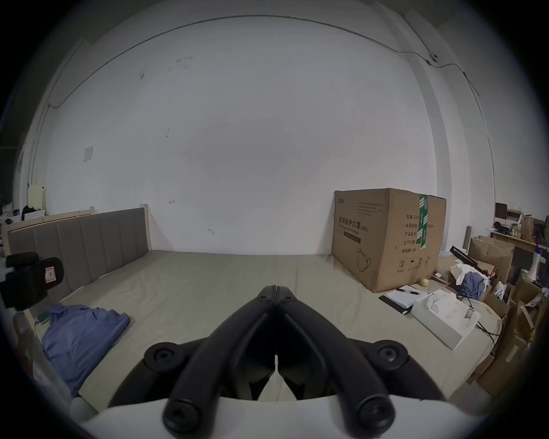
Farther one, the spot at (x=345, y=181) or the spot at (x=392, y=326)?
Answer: The spot at (x=345, y=181) is deeper.
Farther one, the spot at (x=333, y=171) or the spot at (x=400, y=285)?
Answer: The spot at (x=333, y=171) is deeper.
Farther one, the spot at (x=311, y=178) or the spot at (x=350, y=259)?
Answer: The spot at (x=311, y=178) is deeper.
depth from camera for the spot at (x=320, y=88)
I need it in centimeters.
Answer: Somewhere near 103.4 cm.
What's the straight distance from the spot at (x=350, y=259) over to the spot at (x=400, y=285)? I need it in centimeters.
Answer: It's about 34.6 cm.
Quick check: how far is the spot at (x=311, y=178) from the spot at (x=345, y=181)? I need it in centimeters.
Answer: About 27.9 cm.
